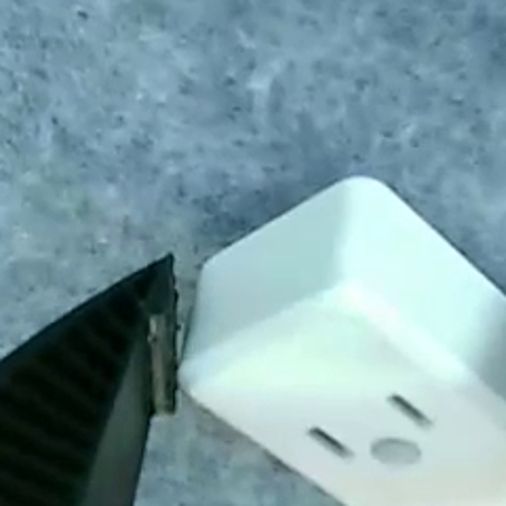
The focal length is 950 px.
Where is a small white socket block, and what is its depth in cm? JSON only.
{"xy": [351, 344], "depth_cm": 10.2}
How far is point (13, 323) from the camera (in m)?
0.144
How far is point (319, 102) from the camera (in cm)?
10.7
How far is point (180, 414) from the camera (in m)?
0.143
